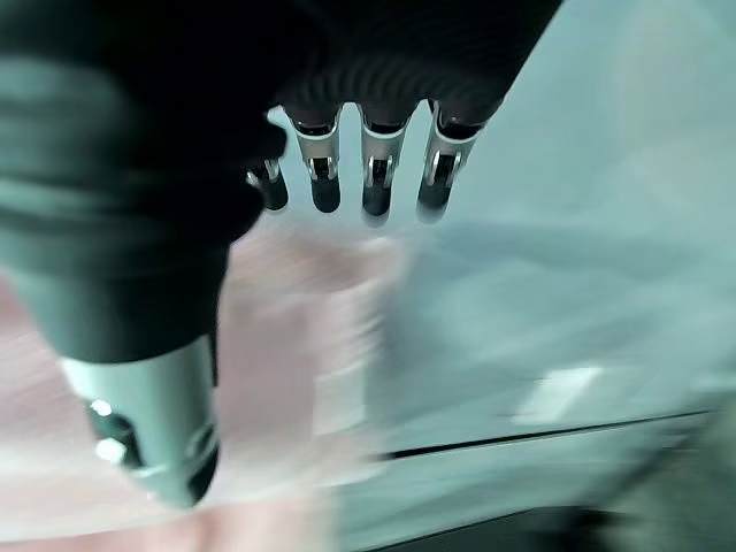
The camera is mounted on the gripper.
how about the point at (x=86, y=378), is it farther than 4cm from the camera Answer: yes
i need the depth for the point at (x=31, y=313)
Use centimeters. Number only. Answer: 6.6
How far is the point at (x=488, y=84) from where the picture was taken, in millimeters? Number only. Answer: 82
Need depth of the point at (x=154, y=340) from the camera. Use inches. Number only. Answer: 2.7
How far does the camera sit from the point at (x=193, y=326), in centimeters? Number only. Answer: 7.2
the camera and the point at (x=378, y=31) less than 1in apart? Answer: no
